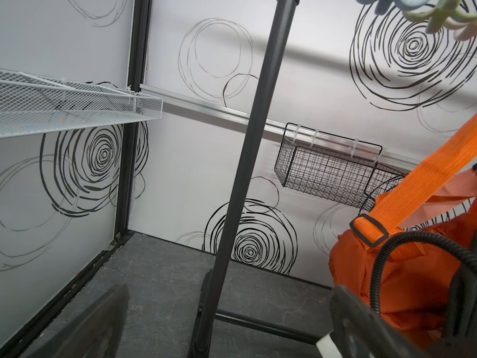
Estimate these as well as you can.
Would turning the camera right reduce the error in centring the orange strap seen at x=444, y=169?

yes

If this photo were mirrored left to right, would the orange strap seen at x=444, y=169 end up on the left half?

yes

